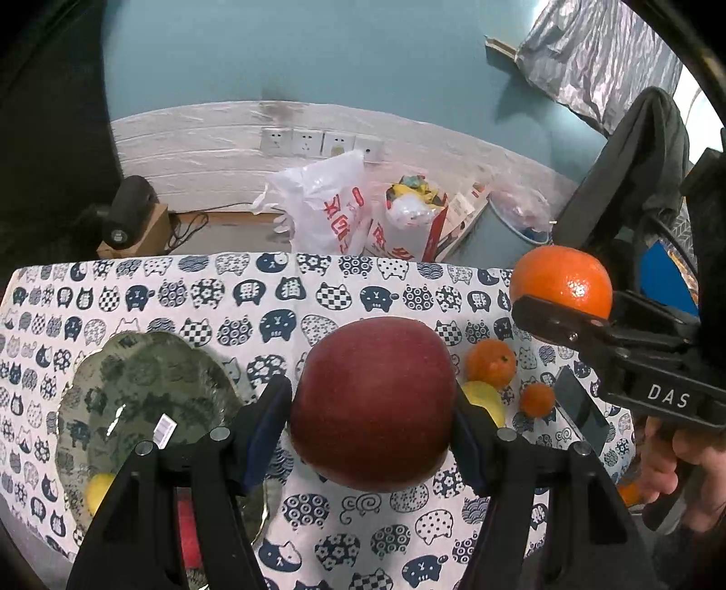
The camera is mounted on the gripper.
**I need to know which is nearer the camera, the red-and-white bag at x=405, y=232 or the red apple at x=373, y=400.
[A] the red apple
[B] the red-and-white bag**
[A]

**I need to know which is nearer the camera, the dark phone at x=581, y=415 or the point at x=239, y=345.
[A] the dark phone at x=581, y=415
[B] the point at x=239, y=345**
[B]

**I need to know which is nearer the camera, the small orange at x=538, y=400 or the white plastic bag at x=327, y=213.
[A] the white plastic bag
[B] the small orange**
[B]

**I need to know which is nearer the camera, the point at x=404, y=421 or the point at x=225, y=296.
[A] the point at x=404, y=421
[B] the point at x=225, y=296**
[A]

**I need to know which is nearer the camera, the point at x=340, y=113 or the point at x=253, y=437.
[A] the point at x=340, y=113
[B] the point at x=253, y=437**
[B]

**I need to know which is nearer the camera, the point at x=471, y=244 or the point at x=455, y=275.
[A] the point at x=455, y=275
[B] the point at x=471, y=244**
[A]

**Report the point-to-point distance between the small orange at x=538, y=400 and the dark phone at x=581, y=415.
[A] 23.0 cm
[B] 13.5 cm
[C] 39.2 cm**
[B]

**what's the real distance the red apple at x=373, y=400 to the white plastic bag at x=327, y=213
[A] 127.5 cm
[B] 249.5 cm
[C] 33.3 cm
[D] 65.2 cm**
[D]

